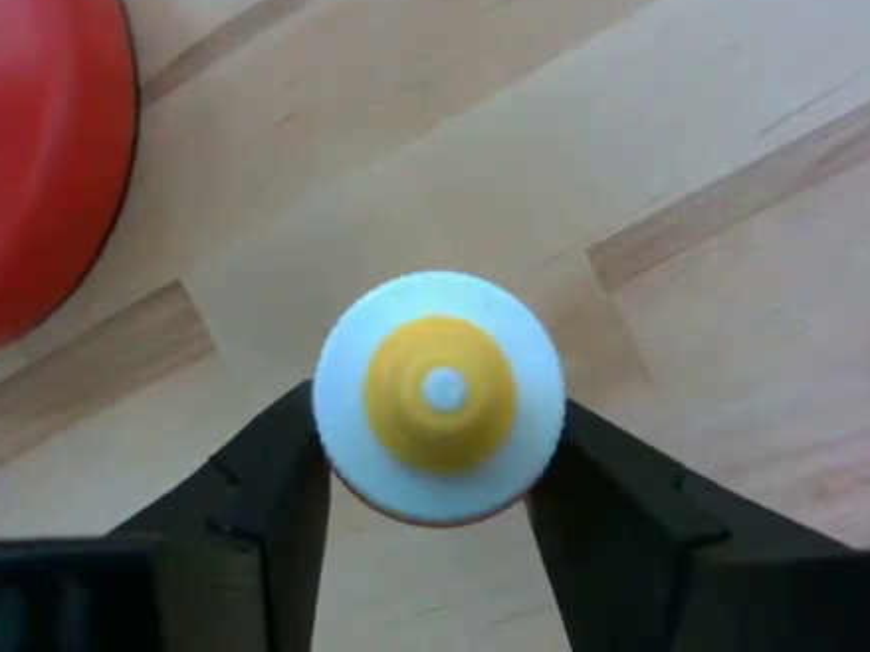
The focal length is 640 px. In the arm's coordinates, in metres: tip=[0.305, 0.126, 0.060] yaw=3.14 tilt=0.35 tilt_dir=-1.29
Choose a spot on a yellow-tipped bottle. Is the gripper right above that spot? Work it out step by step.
Yellow-tipped bottle: at (438, 399)
Going straight down, the gripper lands at: (433, 413)
Offset right in the picture ≈ 0.001 m
Offset up in the picture ≈ 0.008 m
Picture right, in the arm's axes = (cos(yaw), sin(yaw)) = (cos(3.14), sin(3.14)) = (-1.000, 0.002)
Picture up, in the arm's axes = (-sin(yaw), cos(yaw)) = (-0.002, -1.000)
Move = offset right · picture right + offset up · picture up = 0.001 · (-1.000, 0.002) + 0.008 · (-0.002, -1.000) = (-0.001, -0.008) m
New position = tip + move = (0.305, 0.126) + (-0.001, -0.008) = (0.304, 0.118) m
Distance to move = √((-0.001)² + (-0.008)²) = 0.008 m
Lined up (within 0.02 m)? 0.008 < 0.02, so yes
